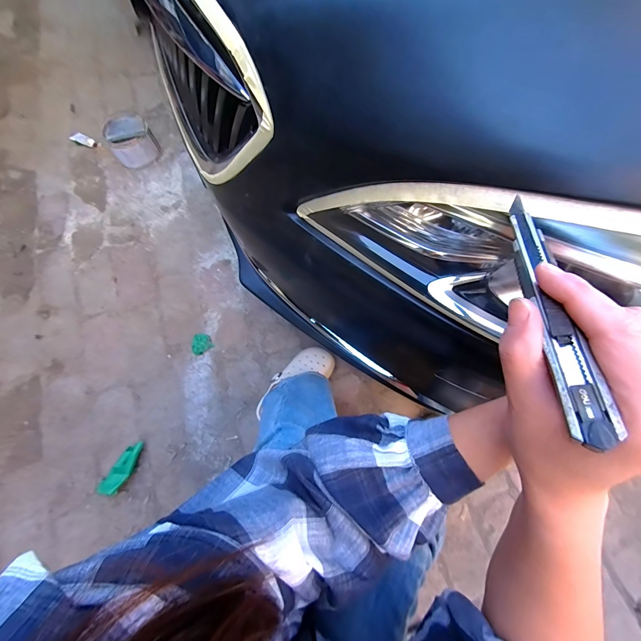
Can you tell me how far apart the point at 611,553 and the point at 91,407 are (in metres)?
1.37

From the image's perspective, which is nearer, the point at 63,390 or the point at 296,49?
the point at 296,49

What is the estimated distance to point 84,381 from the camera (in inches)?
34.29

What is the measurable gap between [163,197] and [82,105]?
22.11 inches

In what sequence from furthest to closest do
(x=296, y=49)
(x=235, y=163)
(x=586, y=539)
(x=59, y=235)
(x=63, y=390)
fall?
(x=59, y=235) → (x=63, y=390) → (x=235, y=163) → (x=296, y=49) → (x=586, y=539)

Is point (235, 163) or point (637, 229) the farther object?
point (235, 163)

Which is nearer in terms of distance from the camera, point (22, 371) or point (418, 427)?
point (418, 427)

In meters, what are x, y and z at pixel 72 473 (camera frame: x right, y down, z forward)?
(-0.648, 0.400, 0.808)

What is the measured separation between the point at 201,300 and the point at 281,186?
0.69 meters

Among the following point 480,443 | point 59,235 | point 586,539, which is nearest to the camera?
point 586,539

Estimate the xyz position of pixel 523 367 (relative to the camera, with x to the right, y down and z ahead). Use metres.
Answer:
(0.106, 0.025, 0.161)

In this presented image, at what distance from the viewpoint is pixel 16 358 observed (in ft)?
3.00

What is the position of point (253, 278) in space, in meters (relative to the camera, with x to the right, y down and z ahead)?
(-0.151, -0.094, 0.696)

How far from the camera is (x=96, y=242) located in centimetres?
100.9

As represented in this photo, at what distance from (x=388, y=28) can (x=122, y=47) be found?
1.58m

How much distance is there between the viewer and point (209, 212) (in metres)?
1.04

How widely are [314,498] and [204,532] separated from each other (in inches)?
3.97

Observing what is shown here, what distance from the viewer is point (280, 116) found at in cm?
26.5

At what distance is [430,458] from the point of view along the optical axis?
0.865 feet

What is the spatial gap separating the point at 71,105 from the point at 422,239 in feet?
5.04

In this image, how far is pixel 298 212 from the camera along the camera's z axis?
375 mm

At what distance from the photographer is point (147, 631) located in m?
0.15

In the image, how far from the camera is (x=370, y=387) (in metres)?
0.87
